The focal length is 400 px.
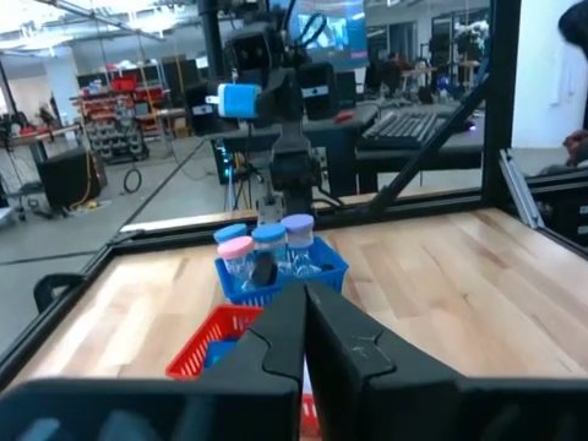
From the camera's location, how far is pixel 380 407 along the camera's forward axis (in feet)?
0.18

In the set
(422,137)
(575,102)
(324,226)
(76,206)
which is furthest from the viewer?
(76,206)

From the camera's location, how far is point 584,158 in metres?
0.83

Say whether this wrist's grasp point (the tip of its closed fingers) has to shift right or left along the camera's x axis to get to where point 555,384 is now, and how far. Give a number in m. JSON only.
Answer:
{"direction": "right", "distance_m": 0.021}

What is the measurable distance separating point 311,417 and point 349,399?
272 millimetres

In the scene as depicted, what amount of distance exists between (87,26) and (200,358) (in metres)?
5.13

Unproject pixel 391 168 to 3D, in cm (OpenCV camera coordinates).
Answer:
(24.1, -13.0, 101.2)

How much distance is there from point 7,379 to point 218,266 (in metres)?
0.27

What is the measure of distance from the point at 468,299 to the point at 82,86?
5188mm

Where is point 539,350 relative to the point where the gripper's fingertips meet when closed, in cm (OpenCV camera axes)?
(23.6, 10.7, 28.9)

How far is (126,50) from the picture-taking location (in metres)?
4.53

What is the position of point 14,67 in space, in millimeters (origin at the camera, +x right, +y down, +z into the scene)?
(-3177, -1733, 4259)

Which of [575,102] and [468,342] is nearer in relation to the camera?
[468,342]

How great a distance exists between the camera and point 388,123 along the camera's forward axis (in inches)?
46.62

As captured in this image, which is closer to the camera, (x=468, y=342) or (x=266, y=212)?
(x=468, y=342)

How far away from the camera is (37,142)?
4.02 metres

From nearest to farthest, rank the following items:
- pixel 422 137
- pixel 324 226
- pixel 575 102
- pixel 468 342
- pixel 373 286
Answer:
pixel 468 342
pixel 373 286
pixel 324 226
pixel 422 137
pixel 575 102

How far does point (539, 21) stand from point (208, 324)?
4.20 meters

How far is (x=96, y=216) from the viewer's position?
149.08 inches

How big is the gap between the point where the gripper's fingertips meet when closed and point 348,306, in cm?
2.6

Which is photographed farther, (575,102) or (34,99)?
(34,99)

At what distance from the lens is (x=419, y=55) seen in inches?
171.96

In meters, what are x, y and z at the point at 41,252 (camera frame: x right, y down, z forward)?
(-2.032, 0.260, 3.028)

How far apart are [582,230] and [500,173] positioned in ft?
0.66

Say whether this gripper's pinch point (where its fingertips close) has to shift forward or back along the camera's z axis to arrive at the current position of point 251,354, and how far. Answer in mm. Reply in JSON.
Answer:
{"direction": "back", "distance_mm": 47}

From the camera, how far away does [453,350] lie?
411 mm

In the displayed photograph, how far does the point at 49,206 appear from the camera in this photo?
3.99 metres
